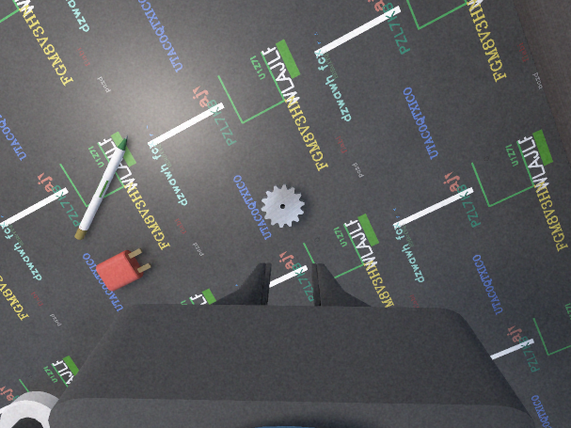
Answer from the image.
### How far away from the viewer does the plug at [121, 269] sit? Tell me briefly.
Somewhere near 38.6 cm.

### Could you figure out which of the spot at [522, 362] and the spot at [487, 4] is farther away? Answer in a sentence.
The more distant is the spot at [522, 362].

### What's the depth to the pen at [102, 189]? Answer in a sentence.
The camera is 37.7 cm from the pen at [102, 189].

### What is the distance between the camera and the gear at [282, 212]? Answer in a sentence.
The depth is 36.4 cm.

